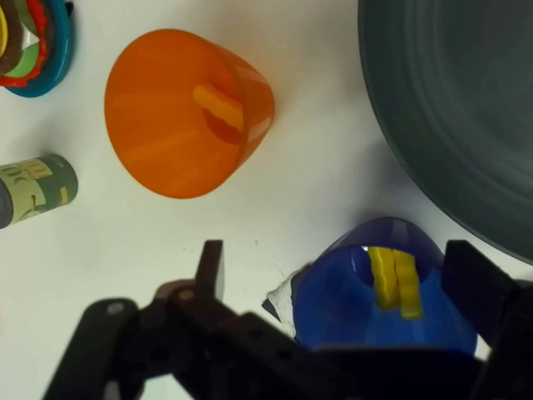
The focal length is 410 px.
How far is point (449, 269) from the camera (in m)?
0.15
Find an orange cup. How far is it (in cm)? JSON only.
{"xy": [179, 117], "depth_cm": 25.1}
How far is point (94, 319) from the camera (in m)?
0.10
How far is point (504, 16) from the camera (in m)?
0.20
